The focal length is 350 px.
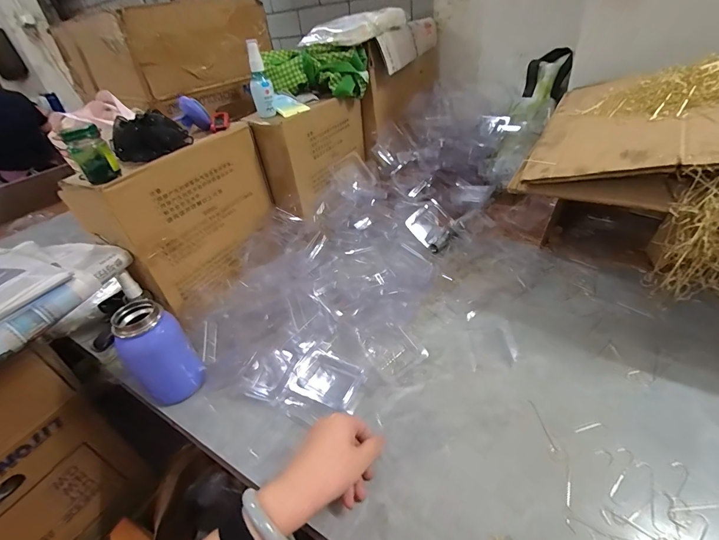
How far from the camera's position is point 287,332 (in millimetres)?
525

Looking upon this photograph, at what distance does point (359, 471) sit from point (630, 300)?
1.632ft

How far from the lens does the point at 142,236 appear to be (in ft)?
1.72

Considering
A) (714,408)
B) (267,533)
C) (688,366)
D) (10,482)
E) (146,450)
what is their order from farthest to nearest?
(146,450) → (10,482) → (688,366) → (714,408) → (267,533)

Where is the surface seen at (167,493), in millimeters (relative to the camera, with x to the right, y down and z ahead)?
(-360, 419, 658)

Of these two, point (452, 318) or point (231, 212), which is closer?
point (452, 318)

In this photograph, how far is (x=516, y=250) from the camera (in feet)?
2.25

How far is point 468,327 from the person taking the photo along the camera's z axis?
539 millimetres

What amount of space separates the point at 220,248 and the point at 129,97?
0.44 metres

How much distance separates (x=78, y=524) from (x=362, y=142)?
93.6 centimetres

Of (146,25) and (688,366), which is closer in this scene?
(688,366)

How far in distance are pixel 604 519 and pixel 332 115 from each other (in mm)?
756

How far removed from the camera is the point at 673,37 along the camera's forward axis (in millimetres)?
733

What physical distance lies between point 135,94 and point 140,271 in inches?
19.31

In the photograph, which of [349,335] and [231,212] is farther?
[231,212]

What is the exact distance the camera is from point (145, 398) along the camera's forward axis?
47.3cm

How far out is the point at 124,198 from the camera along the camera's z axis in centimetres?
48.5

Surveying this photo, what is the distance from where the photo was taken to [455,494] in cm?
36.0

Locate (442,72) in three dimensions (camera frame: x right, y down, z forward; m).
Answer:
(0.239, -0.566, 1.003)

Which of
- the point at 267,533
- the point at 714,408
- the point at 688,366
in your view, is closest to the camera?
the point at 267,533

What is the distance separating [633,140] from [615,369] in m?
0.31

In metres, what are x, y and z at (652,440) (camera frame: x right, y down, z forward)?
(0.321, 0.187, 0.385)

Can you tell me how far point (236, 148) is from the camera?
0.62m
